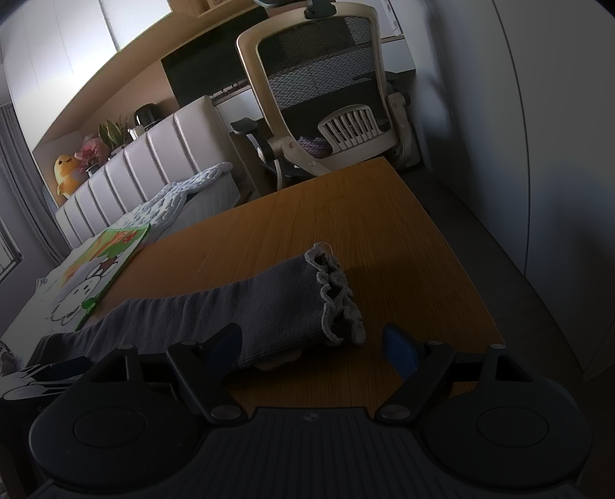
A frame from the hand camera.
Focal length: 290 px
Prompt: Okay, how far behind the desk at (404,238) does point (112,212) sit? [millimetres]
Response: 1115

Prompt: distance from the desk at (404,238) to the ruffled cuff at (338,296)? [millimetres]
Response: 97

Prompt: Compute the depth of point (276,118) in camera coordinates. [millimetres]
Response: 732

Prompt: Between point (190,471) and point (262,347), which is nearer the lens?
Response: point (190,471)

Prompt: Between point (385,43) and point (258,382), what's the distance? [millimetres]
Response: 1342

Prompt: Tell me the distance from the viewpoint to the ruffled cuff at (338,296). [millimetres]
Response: 170

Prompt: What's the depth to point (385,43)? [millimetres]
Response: 951

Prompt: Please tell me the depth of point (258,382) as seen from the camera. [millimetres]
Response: 168

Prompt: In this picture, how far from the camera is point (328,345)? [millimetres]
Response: 160

